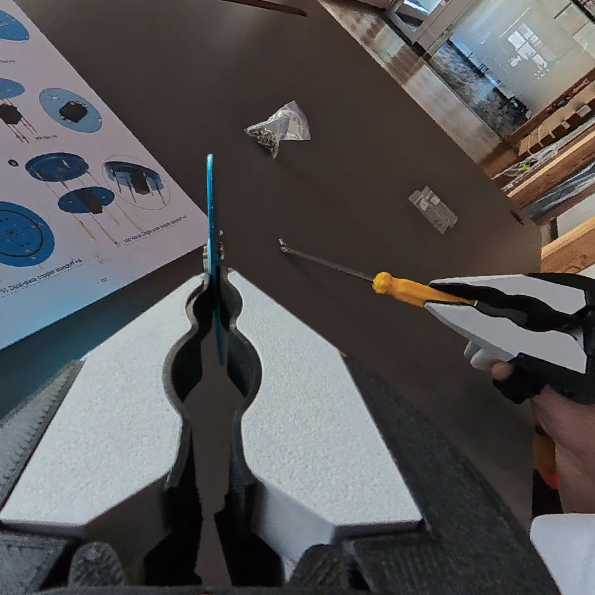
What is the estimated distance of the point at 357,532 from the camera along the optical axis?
65 millimetres

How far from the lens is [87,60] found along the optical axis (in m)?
0.31

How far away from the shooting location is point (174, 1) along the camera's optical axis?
48.1 cm

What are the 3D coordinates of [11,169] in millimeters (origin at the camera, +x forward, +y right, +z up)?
(213, -152, 68)

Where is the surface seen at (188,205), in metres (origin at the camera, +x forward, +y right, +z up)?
(0.296, -0.078, 0.063)

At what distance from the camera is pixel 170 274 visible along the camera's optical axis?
24.8 centimetres

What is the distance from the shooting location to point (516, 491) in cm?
36.0

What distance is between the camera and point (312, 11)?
34.16 inches

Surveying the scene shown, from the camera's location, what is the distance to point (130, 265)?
0.23 metres

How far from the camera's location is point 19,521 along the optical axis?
0.187 ft

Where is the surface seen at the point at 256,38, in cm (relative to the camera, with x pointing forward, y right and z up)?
(59.0, -6.2, 33.7)

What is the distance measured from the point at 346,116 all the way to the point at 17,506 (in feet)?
2.09

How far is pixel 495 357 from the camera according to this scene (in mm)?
351
